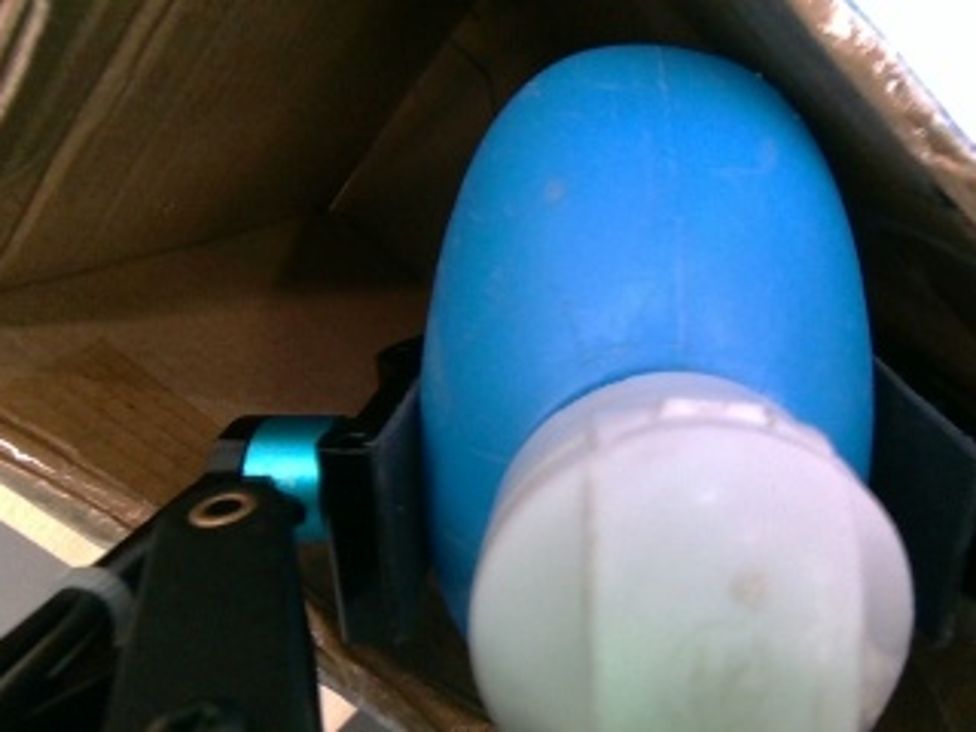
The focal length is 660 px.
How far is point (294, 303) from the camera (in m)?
0.163
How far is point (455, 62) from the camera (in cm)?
22.9
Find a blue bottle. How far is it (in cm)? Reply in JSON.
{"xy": [651, 361], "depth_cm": 7.0}
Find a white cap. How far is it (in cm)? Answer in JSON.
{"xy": [696, 593], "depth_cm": 5.3}
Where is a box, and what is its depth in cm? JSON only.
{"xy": [205, 154], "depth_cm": 12.3}
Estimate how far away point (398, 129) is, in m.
0.234
